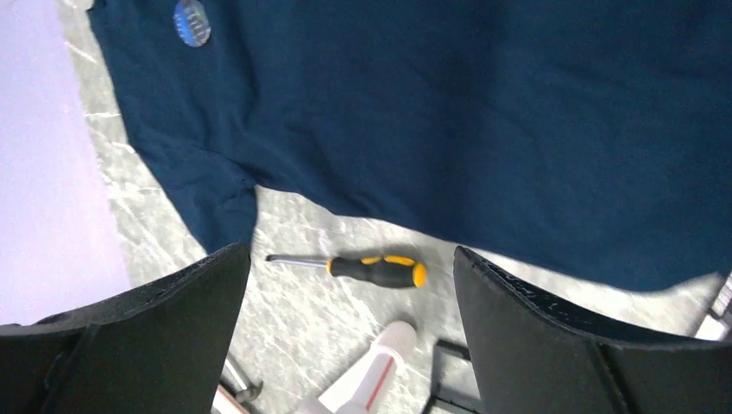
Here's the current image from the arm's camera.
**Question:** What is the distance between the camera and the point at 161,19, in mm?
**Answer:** It's 377mm away.

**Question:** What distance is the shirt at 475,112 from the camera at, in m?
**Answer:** The depth is 0.27m.

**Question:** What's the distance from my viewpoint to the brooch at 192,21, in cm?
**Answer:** The brooch at 192,21 sits about 36cm away.

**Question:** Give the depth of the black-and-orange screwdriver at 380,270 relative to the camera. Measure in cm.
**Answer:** The black-and-orange screwdriver at 380,270 sits about 33cm away.

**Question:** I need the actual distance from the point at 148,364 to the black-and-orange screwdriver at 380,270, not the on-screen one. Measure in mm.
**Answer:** I'd say 261mm.

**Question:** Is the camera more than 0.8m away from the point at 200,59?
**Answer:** no

